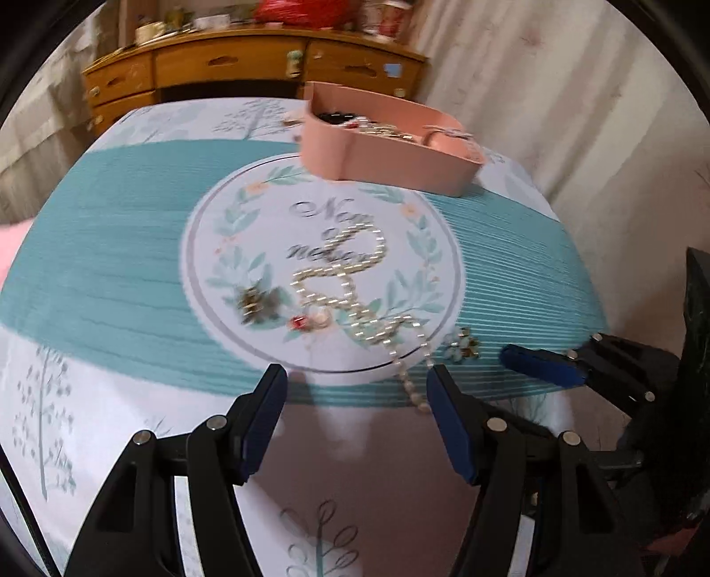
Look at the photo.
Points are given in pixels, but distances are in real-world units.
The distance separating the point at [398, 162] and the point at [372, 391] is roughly 18cm.
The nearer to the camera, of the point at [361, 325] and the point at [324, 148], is the point at [361, 325].
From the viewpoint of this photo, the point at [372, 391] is 14cm away.
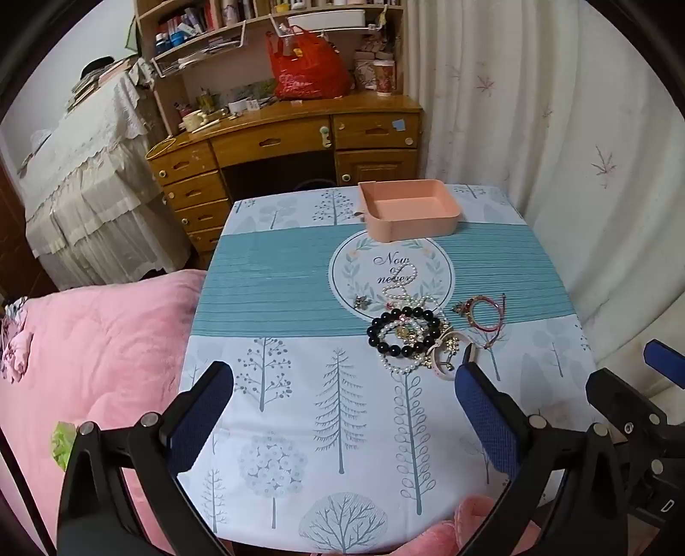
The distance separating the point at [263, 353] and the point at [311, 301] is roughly 10cm.
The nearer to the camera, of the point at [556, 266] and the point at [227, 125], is the point at [556, 266].
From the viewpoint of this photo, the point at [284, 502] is 23cm away.
